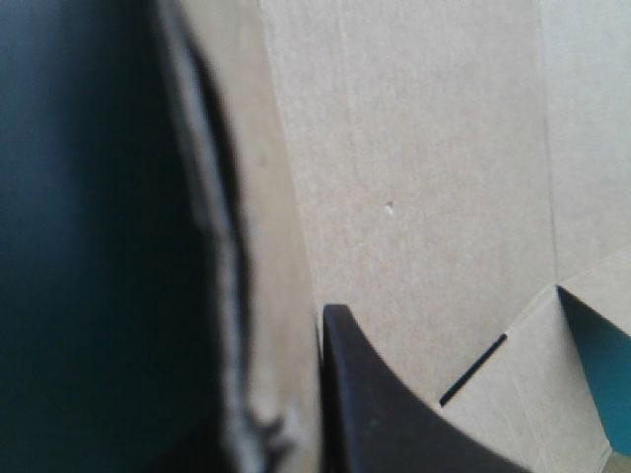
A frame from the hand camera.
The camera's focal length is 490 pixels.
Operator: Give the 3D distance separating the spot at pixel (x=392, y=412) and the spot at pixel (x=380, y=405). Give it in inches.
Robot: 0.1 in
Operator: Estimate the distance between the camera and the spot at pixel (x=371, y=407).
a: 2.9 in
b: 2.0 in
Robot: a
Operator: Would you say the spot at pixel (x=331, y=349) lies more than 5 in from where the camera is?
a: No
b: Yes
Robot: a
